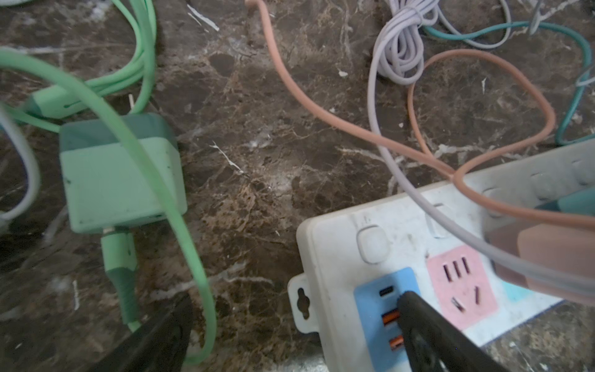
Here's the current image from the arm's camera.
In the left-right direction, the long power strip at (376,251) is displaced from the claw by 40mm to the right.
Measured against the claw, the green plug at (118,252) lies left.
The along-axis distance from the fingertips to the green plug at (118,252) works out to 7mm.
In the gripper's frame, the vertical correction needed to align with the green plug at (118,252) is 24mm up.
